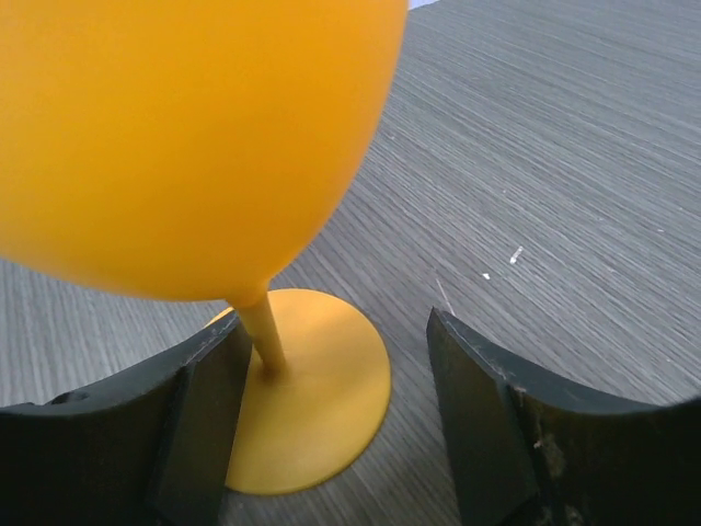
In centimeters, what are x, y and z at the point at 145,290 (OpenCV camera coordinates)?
(-3.3, 0.4, 7.1)

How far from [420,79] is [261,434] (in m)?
0.241

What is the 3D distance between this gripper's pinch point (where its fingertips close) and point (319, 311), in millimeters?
16

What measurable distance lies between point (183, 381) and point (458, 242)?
0.425ft

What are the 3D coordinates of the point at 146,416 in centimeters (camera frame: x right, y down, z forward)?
(-3.4, 2.5, 7.3)

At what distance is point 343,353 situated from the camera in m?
0.151

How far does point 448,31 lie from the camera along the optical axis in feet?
1.076

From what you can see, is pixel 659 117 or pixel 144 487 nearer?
pixel 144 487

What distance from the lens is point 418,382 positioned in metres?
0.144

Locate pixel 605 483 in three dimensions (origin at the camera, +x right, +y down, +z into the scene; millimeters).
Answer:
(33, 27, 53)

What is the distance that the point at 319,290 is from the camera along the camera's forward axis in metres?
0.172

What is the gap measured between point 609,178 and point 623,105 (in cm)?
7.2

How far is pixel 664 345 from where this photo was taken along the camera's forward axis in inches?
5.72

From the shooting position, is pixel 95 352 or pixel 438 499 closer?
pixel 438 499

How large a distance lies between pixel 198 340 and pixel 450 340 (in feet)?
0.221

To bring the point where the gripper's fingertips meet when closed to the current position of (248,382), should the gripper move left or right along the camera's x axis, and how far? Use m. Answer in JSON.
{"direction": "left", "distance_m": 0.030}

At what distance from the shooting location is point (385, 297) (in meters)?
0.168

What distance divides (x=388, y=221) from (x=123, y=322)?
11.8 centimetres

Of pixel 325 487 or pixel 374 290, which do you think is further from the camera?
pixel 374 290

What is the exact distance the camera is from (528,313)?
0.158 meters

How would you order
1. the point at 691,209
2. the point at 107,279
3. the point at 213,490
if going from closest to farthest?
the point at 107,279 < the point at 213,490 < the point at 691,209

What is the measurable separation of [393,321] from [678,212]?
0.137 metres

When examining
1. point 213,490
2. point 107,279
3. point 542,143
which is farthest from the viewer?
point 542,143

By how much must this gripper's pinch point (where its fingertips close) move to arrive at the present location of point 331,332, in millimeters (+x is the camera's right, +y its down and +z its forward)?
(-3, 6, 7)

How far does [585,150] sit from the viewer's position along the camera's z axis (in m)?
0.219

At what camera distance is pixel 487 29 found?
32.5cm

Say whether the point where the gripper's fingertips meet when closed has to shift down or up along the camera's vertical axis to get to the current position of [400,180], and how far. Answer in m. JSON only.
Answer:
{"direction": "up", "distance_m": 0.061}
